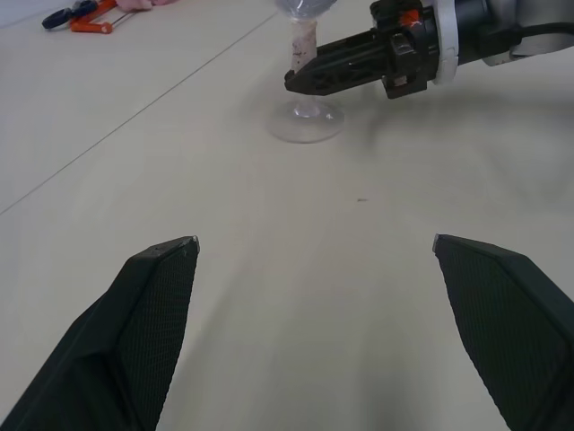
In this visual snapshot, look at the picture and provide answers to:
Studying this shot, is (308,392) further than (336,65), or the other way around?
(336,65)

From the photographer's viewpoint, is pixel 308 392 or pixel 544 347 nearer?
pixel 544 347

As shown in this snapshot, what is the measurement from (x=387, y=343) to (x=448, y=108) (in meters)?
0.224

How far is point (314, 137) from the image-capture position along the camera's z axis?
28.4 centimetres

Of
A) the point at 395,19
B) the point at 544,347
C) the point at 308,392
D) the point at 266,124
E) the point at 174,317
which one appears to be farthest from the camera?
the point at 266,124

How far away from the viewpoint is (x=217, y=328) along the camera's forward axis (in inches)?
6.89

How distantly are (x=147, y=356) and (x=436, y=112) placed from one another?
11.75 inches

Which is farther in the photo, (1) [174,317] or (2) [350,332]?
(2) [350,332]

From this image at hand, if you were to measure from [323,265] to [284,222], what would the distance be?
4.0cm

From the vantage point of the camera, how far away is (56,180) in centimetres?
26.7

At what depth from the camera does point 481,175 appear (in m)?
0.241

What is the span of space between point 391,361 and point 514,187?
0.152m

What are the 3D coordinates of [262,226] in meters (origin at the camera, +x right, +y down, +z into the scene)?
(-0.015, 0.006, 0.221)

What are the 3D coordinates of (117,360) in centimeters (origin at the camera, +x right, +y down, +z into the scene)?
(-2.8, 2.4, 5.9)

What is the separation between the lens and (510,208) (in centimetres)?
21.9

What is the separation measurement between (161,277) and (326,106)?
0.270 meters

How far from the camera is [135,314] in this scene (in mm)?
65

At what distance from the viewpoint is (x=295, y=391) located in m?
0.152

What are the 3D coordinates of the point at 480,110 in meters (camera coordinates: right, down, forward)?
(0.162, -0.089, 0.295)

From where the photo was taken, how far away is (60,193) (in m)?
0.256

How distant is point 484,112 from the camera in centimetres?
29.2

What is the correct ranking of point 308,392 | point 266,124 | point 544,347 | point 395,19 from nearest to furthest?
point 544,347 < point 308,392 < point 395,19 < point 266,124

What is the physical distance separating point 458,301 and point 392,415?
7.8 cm
